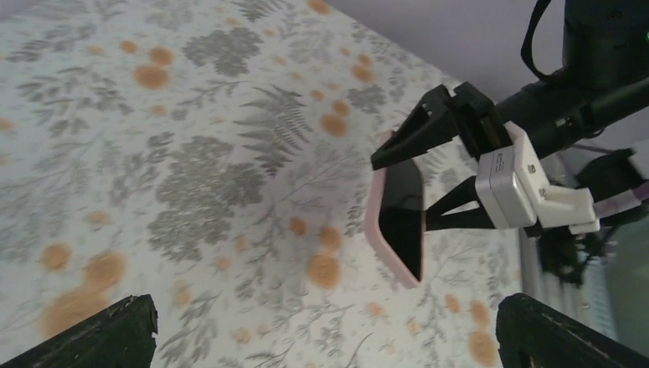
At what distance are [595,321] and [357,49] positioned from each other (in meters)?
0.547

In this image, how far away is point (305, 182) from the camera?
0.437m

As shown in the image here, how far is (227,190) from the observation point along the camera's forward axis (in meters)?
0.389

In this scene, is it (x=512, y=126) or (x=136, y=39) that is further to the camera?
(x=136, y=39)

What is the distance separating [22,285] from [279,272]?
20.9 cm

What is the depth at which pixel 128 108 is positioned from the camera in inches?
15.52

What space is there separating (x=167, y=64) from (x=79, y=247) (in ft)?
0.831

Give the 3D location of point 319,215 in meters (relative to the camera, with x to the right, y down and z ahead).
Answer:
(-0.006, 0.036, 0.419)

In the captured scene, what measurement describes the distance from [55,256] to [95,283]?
0.131ft

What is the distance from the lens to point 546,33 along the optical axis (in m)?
0.674

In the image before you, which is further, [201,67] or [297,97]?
[297,97]

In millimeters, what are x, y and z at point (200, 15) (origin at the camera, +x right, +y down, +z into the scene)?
(-181, -246, 524)

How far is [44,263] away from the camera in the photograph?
287mm

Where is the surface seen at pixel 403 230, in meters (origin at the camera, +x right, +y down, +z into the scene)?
(0.064, 0.038, 0.294)

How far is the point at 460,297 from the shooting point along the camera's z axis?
43.6cm

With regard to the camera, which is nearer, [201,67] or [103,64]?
[103,64]

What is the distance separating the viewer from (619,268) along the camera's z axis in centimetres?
58.8

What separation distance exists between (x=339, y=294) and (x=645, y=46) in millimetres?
305

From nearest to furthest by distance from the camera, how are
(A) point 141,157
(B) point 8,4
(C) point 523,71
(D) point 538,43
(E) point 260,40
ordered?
(A) point 141,157
(B) point 8,4
(E) point 260,40
(D) point 538,43
(C) point 523,71

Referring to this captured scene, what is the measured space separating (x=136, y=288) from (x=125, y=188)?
10.1 cm

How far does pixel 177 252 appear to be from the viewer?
1.093ft

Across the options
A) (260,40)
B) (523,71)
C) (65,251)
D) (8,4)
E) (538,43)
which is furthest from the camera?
(523,71)

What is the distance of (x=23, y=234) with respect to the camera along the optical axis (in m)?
0.292
